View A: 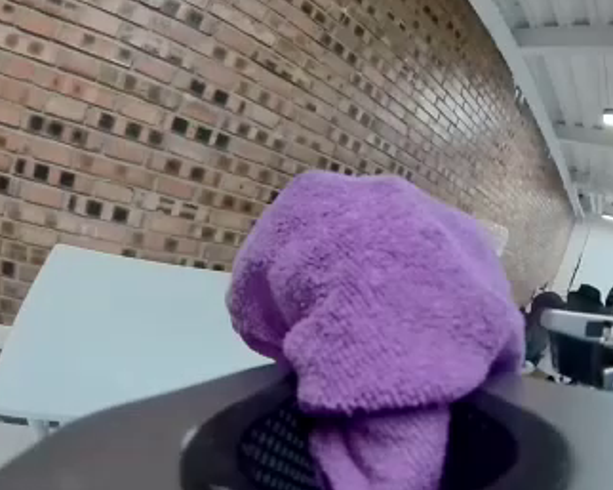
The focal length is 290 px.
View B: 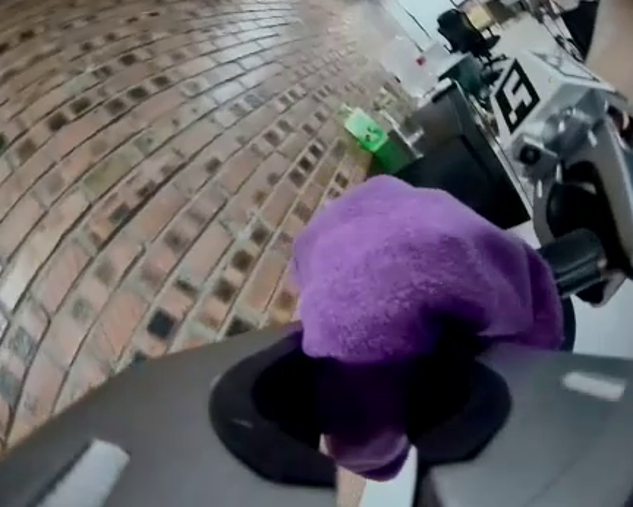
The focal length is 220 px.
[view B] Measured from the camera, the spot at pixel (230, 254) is 42.8cm away.
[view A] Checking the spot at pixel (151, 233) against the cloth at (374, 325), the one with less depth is the cloth at (374, 325).
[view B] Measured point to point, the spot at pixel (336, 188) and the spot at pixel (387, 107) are 27.6cm apart.
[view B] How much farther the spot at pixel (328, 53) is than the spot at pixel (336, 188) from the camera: 21.0cm.
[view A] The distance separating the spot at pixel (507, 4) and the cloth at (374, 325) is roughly 255.1cm.
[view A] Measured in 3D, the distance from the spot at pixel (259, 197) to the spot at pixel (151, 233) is 36.9cm.
